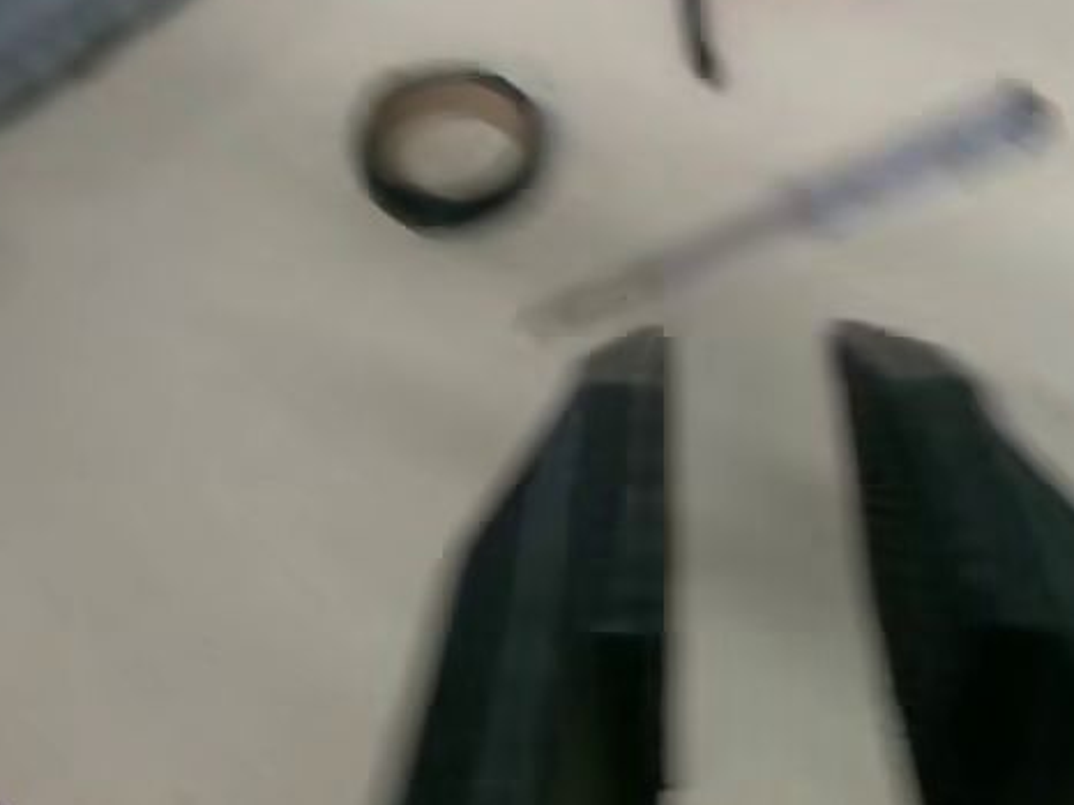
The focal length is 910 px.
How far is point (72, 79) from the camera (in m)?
0.228
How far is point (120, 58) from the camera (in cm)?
23.9
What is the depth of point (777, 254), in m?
0.203
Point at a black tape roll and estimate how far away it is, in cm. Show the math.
Location: (471, 93)
Endpoints: (358, 148), (542, 148)
Span in pixels = 542 − 358 = 184 px
Real span ≈ 4.4 cm
Distance from the camera = focal length × real span / span in pixels = 910 × 4.4 / 184 = 21.8 cm
